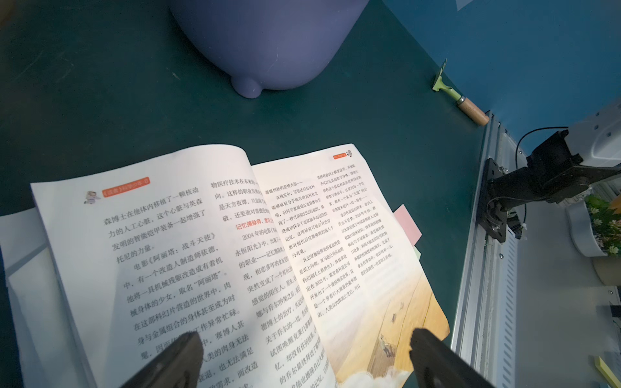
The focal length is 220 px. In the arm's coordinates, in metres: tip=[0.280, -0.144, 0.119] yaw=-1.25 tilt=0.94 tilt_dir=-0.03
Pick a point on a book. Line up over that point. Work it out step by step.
Book: pixel (168, 252)
Where the gripper would land: (263, 312)
Error right in the image ~ -0.070 m
Error up in the image ~ 0.038 m
Image right, in the arm's axes = (cos(yaw), sin(yaw)) = (cos(-1.25), sin(-1.25)) = (0.315, -0.949)
Image up, in the arm's axes = (-sin(yaw), cos(yaw)) = (0.949, 0.315)
Move = error right * image right + error up * image up = -0.070 * (0.315, -0.949) + 0.038 * (0.949, 0.315) = (0.014, 0.078) m
Target = tip + move = (0.280, -0.144) + (0.014, 0.078) = (0.294, -0.066) m
Length of the move = sqrt(0.014**2 + 0.078**2) = 0.079 m
Lined up already (within 0.02 m)? 0.079 >= 0.02, so no
